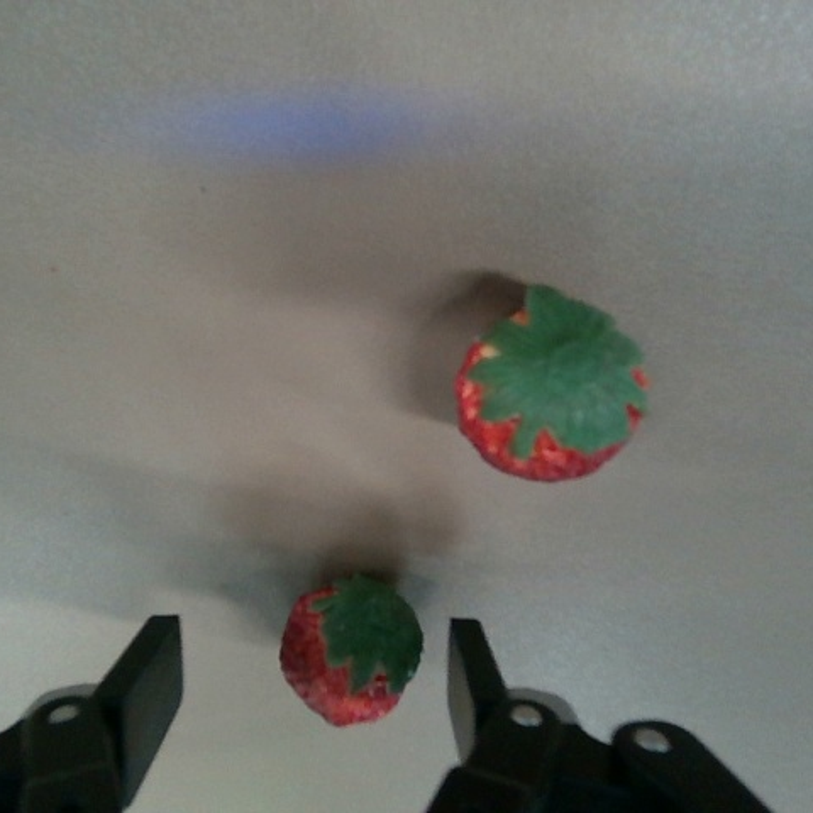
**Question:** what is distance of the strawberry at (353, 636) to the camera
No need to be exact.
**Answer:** 15 centimetres

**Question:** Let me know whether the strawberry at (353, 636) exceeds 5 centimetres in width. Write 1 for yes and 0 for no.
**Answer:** 0

